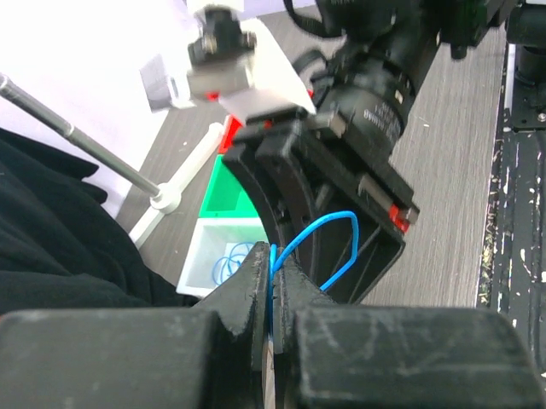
Query: From where this photo was taken, how far away is the spot at 23,36?
[1] 7.0 inches
[2] 13.4 inches
[3] 25.8 inches
[4] 3.6 inches
Result: 3
Query: What depth does the camera see the spot at 310,252 at?
[1] 7.3 inches
[2] 2.2 inches
[3] 1.2 inches
[4] 4.0 inches
Result: 1
Query: Camera-to-spot at 66,71 range?
[1] 15.7 inches
[2] 28.4 inches
Result: 2
Query: Need depth of the spot at 60,76 from the camera.
[1] 28.0 inches
[2] 17.2 inches
[3] 10.6 inches
[4] 6.5 inches
Result: 1
Query: What's the z-distance of the spot at 299,151 from the camera?
[1] 3.3 inches
[2] 6.4 inches
Result: 2
Query: Assess if the spot at 39,388 is at a larger distance from the camera than the spot at 489,60.
[1] No
[2] Yes
Result: 1
